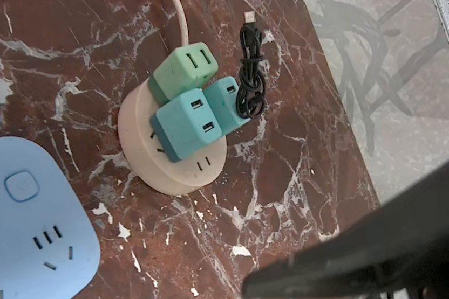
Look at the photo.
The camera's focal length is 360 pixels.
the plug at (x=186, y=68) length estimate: 2.3 inches
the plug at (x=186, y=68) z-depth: 10.9 inches
